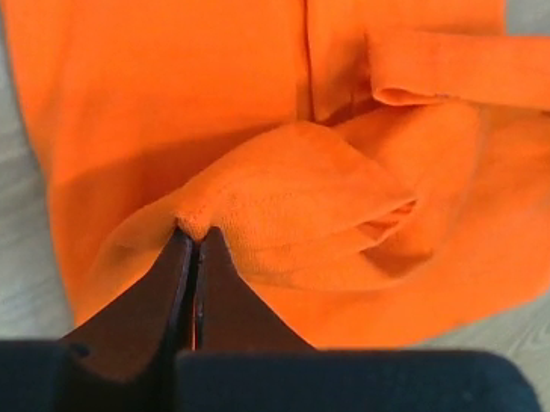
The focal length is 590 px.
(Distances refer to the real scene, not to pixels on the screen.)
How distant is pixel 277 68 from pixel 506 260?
0.452ft

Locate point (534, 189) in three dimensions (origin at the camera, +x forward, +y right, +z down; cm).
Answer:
(25.2, 10.6, -0.7)

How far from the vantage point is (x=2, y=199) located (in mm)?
193

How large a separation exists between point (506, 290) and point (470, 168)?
0.087 meters

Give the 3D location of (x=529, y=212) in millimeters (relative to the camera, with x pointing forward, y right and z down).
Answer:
(259, 107, 2)

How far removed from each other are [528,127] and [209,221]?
14.8 cm

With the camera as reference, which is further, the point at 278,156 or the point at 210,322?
the point at 278,156

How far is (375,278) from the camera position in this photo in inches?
8.04

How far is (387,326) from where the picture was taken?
26.8 centimetres

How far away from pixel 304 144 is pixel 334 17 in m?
0.064

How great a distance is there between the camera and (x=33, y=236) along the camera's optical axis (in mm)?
201

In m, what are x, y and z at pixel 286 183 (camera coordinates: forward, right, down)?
(0.166, 0.003, -0.006)

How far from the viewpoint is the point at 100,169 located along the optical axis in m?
0.196

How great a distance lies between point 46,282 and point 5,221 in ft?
0.090

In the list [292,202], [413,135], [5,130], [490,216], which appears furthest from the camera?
[490,216]

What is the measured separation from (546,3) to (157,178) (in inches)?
8.44

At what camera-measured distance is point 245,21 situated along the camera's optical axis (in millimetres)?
205

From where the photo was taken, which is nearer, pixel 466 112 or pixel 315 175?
pixel 315 175

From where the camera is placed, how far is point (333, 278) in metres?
0.193

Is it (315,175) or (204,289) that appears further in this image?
(315,175)

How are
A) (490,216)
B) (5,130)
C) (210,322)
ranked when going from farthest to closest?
(490,216) > (5,130) > (210,322)

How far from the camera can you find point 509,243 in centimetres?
26.7

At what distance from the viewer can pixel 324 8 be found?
0.221 meters
